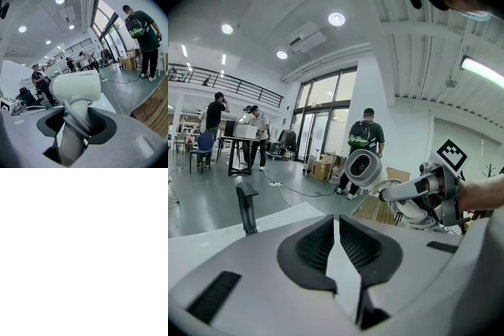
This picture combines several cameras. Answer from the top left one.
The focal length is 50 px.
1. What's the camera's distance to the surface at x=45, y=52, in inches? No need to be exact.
That's 183 in.
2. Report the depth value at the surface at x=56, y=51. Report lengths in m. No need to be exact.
It's about 5.05 m away.
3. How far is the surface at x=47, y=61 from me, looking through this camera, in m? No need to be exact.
Maybe 5.46 m.
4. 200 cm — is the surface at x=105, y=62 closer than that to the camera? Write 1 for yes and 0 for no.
0
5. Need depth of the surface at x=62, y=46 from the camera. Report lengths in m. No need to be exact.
Estimated at 4.85 m.
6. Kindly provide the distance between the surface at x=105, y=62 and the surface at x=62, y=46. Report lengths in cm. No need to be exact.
Roughly 530 cm in a straight line.
